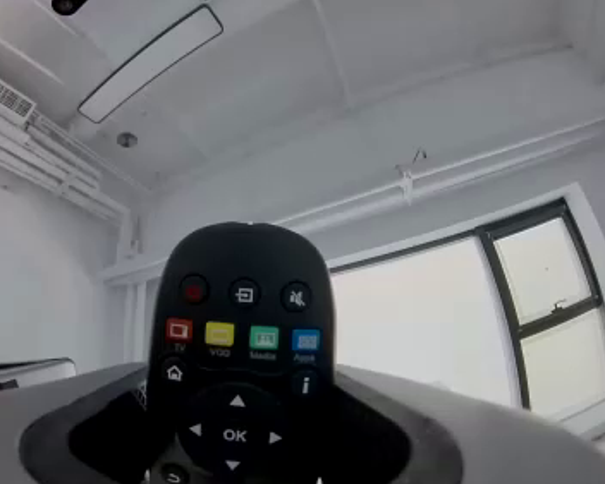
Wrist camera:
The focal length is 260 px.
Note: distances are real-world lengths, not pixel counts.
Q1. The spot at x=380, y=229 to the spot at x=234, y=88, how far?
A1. Estimated: 175.2 centimetres.

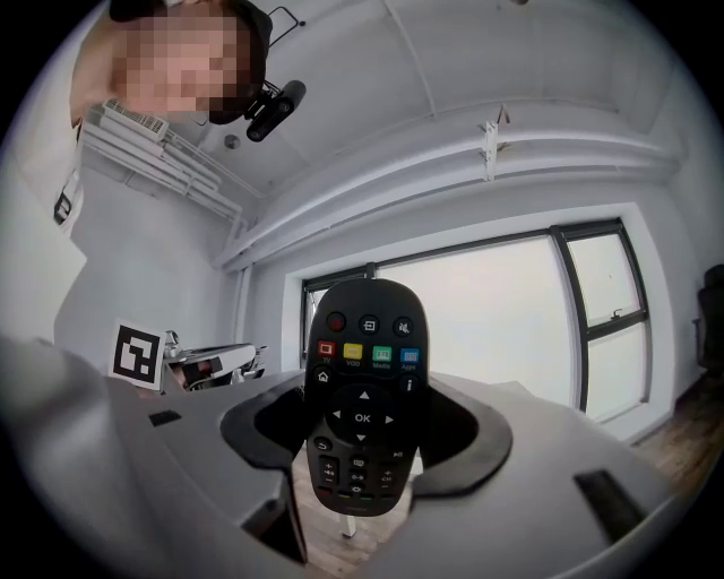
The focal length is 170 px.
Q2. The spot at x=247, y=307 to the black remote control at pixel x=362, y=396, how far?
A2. Estimated: 247.3 centimetres.

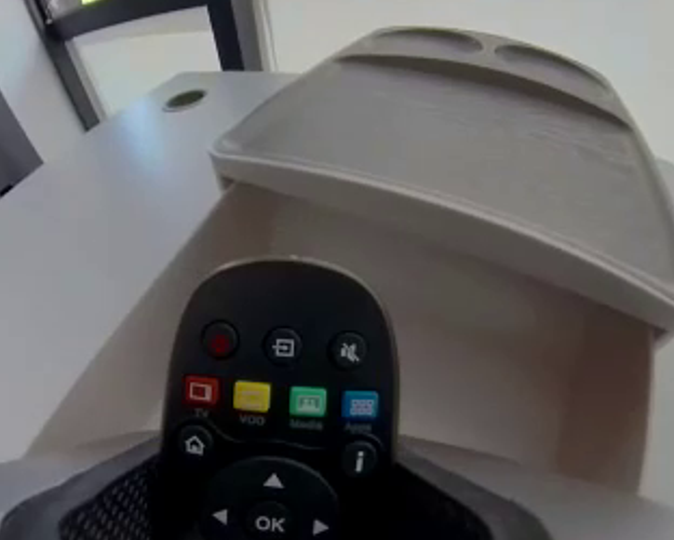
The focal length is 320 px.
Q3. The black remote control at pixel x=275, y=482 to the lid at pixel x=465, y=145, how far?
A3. Estimated: 14.2 centimetres.

